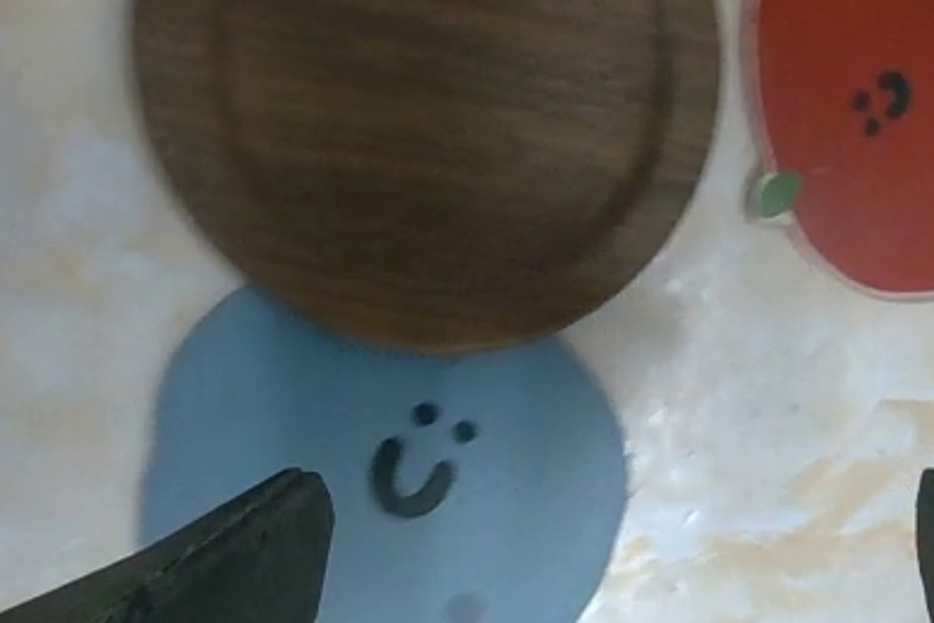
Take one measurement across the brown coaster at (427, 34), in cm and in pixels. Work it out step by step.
Real span: about 8.7 cm
Opposite edges: (137, 70), (717, 70)
Span in pixels = 717 - 137 = 580 px
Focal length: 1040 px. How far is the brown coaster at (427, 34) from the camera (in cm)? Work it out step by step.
Depth = focal length * real span / span in pixels = 1040 * 8.7 / 580 = 15.6 cm
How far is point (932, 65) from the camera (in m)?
0.189
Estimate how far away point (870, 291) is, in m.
0.197
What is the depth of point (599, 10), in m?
0.162
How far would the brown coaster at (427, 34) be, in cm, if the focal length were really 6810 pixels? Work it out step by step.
Depth = focal length * real span / span in pixels = 6810 * 8.7 / 580 = 102.1 cm
